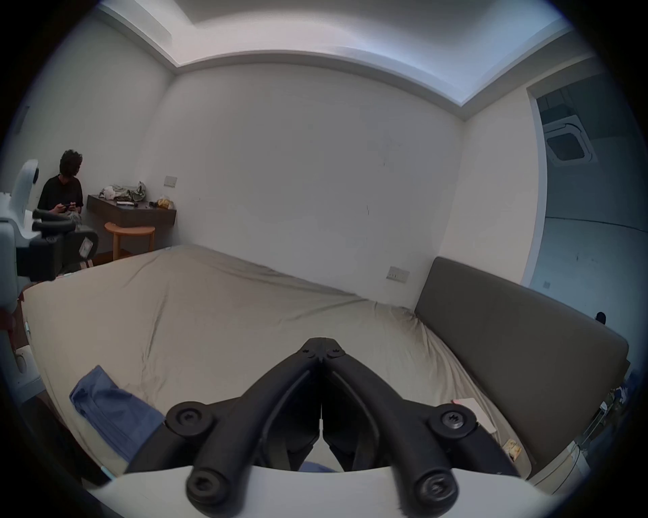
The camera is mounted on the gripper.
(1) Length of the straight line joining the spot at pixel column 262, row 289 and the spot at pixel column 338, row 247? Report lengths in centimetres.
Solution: about 64.4 centimetres
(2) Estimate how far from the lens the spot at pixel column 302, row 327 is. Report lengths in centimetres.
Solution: about 82.0 centimetres
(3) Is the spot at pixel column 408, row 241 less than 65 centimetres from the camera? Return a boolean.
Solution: false
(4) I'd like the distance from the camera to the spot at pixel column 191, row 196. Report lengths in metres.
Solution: about 1.361 metres
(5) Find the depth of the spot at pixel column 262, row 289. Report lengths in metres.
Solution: about 1.057 metres
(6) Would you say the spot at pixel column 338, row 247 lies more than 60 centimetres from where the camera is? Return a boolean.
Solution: true
